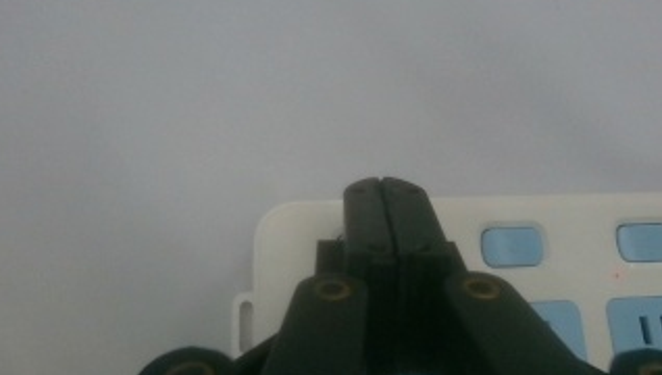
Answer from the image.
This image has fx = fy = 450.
Could you figure out which of the spot at (342, 319) and the white power strip @ (569, 271) is farther away?
1: the white power strip @ (569, 271)
2: the spot at (342, 319)
Answer: 1
Which is nearer in depth, the spot at (625, 221) or the spot at (409, 84)?
1: the spot at (409, 84)
2: the spot at (625, 221)
Answer: 2
Let me know the depth of the spot at (265, 288).
1: 5.0 inches
2: 14.9 inches
3: 2.9 inches
4: 8.7 inches
Answer: 1
Tell me the distance between the camera and the spot at (533, 232).
1: 11.6 inches
2: 1.1 inches
3: 2.4 inches
4: 5.3 inches
Answer: 4
which is nearer, the spot at (498, 280) or the spot at (78, 321)
1: the spot at (78, 321)
2: the spot at (498, 280)
Answer: 2
What is the true 3D distance from the spot at (498, 280) to the white power strip @ (569, 271)?
1: 2.8 inches
2: 5.4 inches
3: 1.5 inches
Answer: 1
Can you measure the spot at (342, 319) to the spot at (533, 232)?
1: 3.6 inches
2: 1.8 inches
3: 14.6 inches
4: 7.2 inches
Answer: 1
